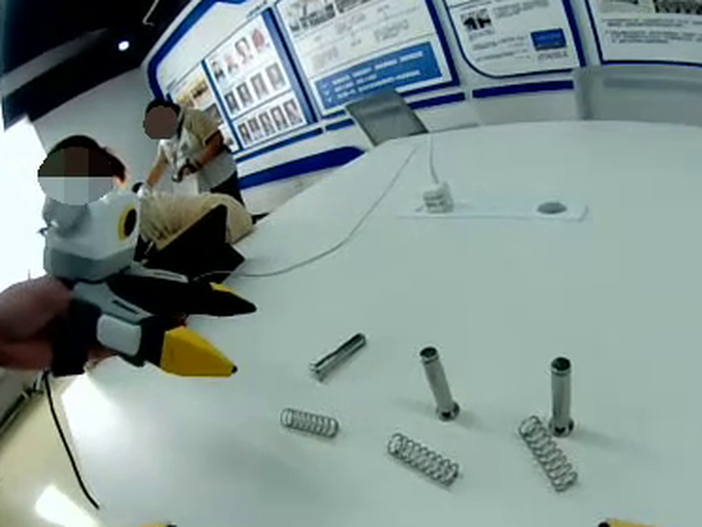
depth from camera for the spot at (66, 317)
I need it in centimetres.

Approximately 23.1 cm.

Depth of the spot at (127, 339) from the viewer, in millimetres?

Approximately 207 mm.

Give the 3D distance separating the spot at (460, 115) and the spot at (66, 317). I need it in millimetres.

Approximately 2390 mm.

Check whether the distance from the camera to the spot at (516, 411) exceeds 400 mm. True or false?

False.

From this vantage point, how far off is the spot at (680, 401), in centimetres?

Approximately 17.7 cm.

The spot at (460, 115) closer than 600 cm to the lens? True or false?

True.

